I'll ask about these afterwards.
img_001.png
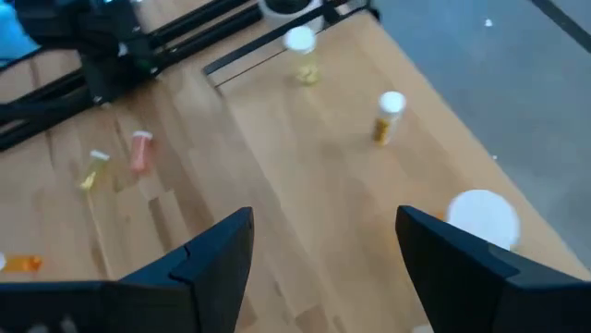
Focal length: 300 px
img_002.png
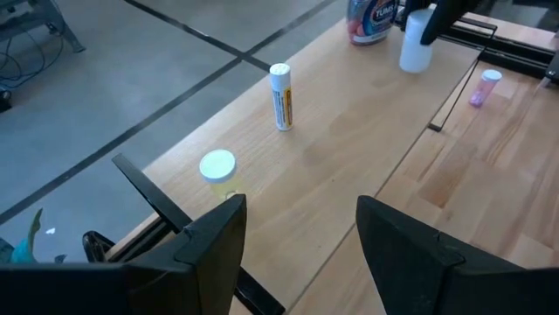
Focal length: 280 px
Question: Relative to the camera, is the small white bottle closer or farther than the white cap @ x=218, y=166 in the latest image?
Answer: Farther.

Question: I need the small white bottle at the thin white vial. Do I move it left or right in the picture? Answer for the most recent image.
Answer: Left.

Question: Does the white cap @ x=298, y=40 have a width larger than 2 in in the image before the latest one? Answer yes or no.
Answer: No.

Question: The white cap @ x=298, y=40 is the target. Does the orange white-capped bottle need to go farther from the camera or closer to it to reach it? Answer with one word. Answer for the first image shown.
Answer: Closer.

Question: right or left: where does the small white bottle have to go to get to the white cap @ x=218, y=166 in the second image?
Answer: Left.

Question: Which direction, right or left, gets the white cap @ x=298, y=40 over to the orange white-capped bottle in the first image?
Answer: Left.

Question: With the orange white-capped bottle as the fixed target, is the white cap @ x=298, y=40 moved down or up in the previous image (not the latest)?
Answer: Down.

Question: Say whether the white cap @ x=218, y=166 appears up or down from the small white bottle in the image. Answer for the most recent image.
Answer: Down.

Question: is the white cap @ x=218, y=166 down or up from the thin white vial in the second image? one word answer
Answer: Down.

